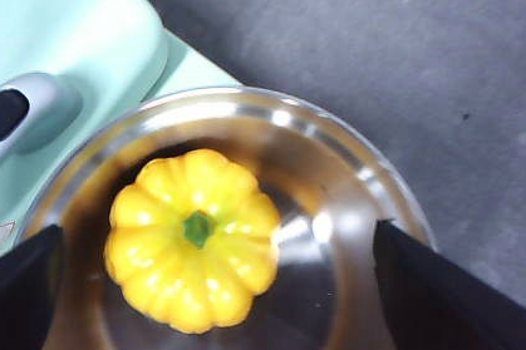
A grasp on the pumpkin at (192,237) requires a jaw opening of about 0.073m.
From the viewpoint of this photo, the pumpkin at (192,237) is 0.238m away.
